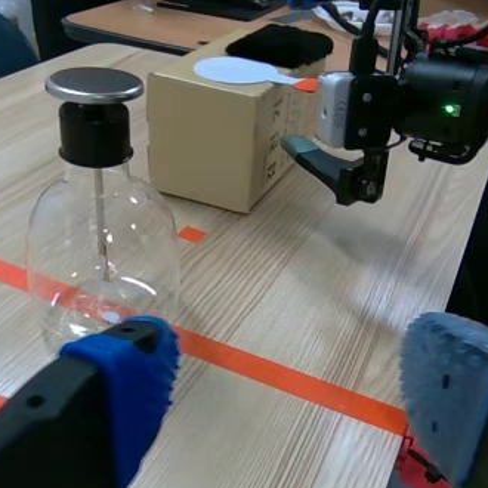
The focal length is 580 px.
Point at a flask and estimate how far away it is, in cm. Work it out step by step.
Location: (102, 250)
Endpoints: (33, 209), (169, 209)
Apparent span = 169 - 33 = 136 px
Real span ~ 7.9 cm
Distance from the camera = focal length * real span / apparent span = 580 * 7.9 / 136 = 33.7 cm
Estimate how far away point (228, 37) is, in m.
0.55
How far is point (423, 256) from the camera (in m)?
0.47
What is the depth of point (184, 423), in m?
0.32
